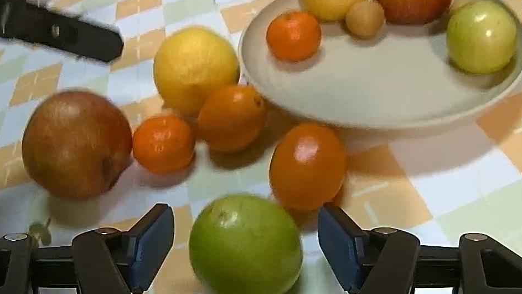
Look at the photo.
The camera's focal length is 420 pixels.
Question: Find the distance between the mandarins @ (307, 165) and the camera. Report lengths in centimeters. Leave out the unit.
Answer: 18.3

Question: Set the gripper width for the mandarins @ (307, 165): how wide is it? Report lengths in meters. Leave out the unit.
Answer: 0.035

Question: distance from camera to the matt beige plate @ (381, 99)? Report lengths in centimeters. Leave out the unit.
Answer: 24.1

